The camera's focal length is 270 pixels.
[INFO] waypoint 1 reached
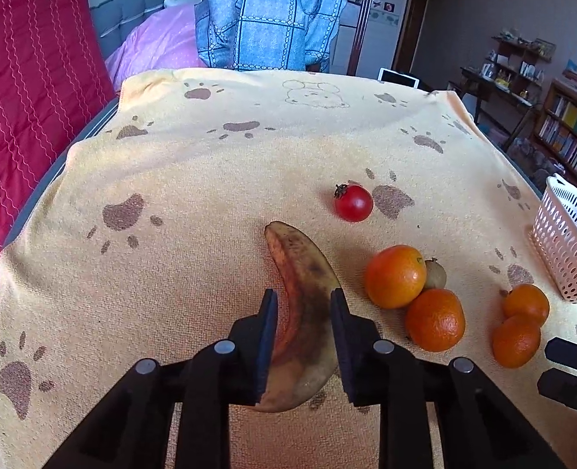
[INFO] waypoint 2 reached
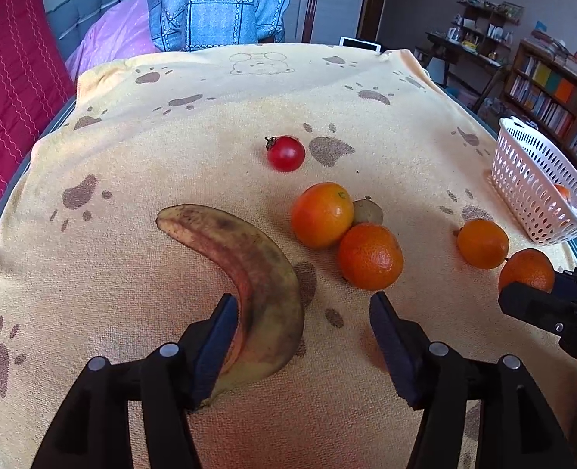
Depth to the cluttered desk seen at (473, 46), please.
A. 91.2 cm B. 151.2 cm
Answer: B
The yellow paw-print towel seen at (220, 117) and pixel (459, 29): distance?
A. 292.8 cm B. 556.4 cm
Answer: A
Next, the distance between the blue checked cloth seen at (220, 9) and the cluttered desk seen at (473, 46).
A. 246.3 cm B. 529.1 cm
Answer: A
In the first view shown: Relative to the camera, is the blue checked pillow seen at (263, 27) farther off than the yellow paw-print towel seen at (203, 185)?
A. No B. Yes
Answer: B
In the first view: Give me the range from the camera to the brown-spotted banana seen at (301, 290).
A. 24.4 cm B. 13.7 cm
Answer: B
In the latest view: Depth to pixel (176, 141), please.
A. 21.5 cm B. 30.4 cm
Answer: A
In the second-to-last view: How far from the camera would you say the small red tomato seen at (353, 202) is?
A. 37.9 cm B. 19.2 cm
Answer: B
